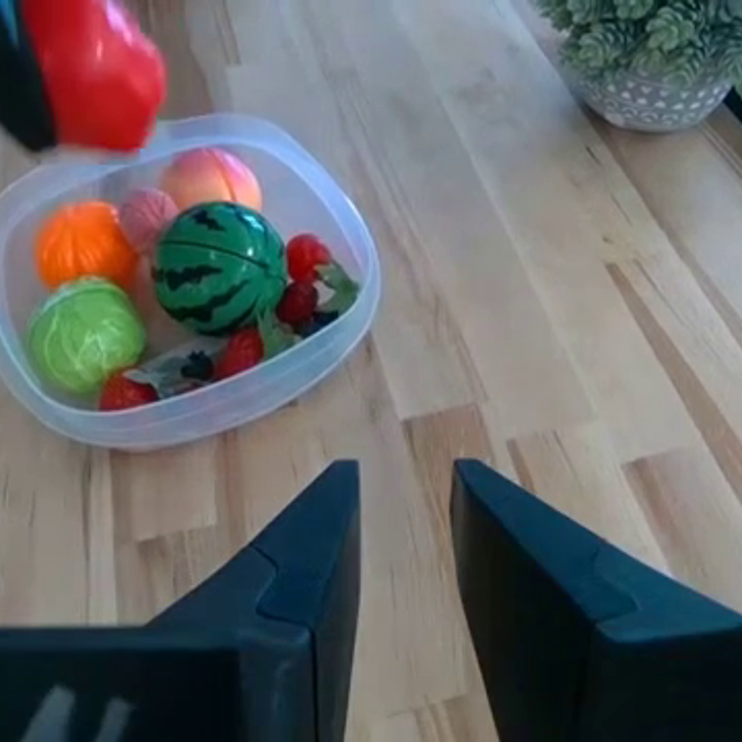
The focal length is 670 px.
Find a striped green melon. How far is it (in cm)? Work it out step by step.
Pixel: (221, 275)
Edges: (153, 268), (285, 268)
Size in the image = 285 - 153 = 132 px
True size ≈ 5.6 cm
Depth = focal length * true size / size in the image = 670 * 5.6 / 132 = 28.4 cm
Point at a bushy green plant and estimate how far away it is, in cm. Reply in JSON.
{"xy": [683, 42], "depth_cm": 34.4}
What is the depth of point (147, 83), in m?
0.201
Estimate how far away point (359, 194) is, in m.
0.398
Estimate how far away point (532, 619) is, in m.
0.071
